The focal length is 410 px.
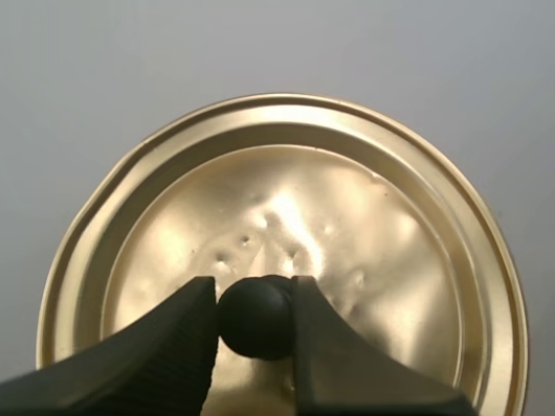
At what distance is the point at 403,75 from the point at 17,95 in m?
0.294

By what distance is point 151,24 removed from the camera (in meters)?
0.308

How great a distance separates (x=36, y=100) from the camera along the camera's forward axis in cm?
30.1

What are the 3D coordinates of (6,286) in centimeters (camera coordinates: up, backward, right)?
(-6.0, -32.0, -20.5)

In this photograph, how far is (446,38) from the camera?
320 mm

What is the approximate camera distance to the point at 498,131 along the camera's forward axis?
0.349 meters

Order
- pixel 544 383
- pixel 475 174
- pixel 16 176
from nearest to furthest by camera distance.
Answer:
pixel 16 176
pixel 475 174
pixel 544 383

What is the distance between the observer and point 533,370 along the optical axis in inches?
17.11

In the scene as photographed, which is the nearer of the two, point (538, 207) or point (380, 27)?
point (380, 27)

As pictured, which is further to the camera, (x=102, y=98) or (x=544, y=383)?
(x=544, y=383)

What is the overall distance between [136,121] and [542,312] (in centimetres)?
43.4

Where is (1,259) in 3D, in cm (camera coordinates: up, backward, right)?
(-3.8, -31.4, -20.6)

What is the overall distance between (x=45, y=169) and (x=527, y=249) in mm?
428

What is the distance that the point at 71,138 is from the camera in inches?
12.10

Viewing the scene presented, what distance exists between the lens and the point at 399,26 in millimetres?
312

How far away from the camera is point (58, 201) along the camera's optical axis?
1.021ft

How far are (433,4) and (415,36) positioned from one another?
0.092 feet

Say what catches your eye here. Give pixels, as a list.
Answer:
- gold lid [374, 255]
